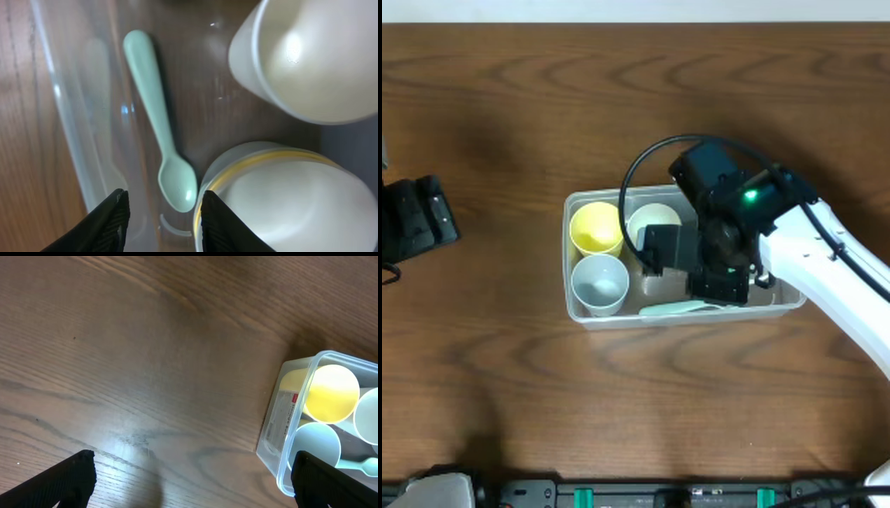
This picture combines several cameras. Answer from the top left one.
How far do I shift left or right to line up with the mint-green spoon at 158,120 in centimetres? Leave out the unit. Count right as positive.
-0.4

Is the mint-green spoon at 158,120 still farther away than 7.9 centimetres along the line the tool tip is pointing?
yes

